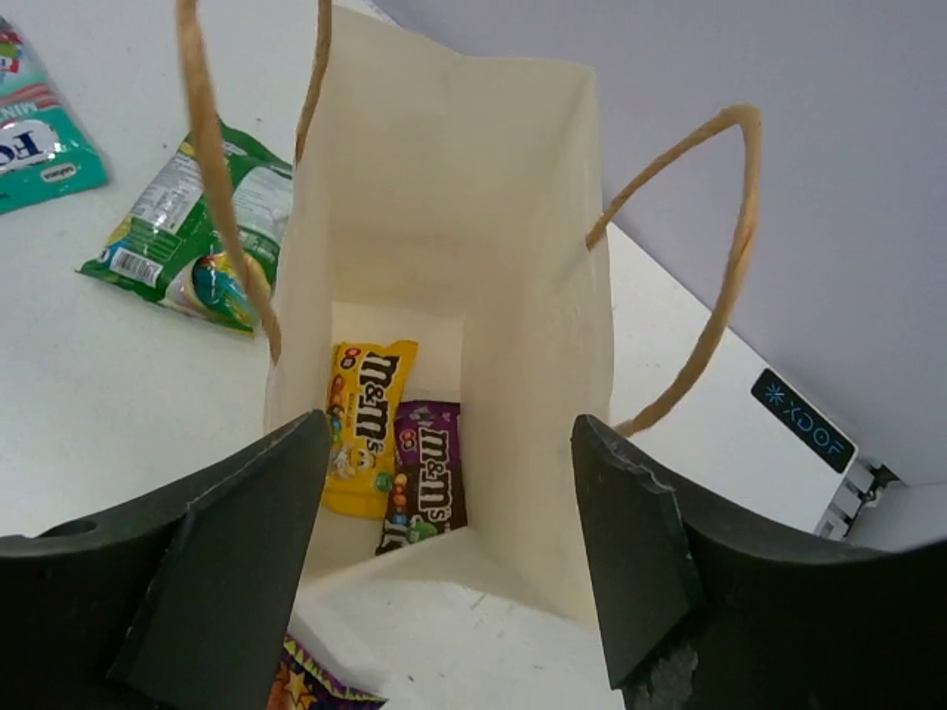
Where is the teal pouch at column 48, row 159 left-right relative to the gripper fingers, and how far (m)? Answer in a sentence.
Answer: The left-right offset of the teal pouch at column 48, row 159 with respect to the end effector is 0.313 m left.
Where is the paper bag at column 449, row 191 left-right relative to the gripper fingers, and how far (m)? Answer in a sentence.
Answer: The left-right offset of the paper bag with respect to the end effector is 0.007 m left.
Where is the purple packet at column 425, row 499 left-right relative to the gripper fingers, and how far (m)? Answer in a sentence.
Answer: The left-right offset of the purple packet at column 425, row 499 with respect to the end effector is 0.029 m left.
